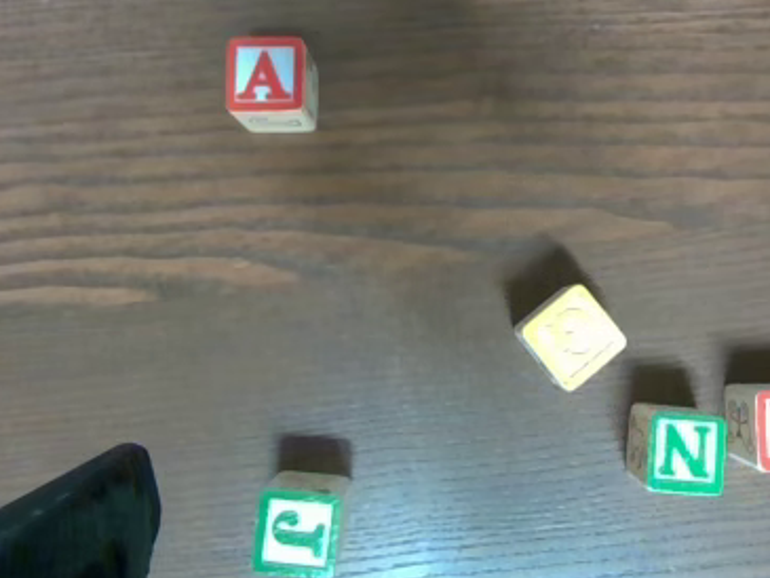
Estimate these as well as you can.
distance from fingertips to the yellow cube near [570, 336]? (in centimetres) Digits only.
16.9
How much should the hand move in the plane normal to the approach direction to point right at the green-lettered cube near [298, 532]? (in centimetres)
6.4 left and 13.1 down
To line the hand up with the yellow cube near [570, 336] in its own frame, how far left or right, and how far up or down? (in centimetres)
3.6 right and 7.4 down
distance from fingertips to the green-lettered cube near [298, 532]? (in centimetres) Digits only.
18.0
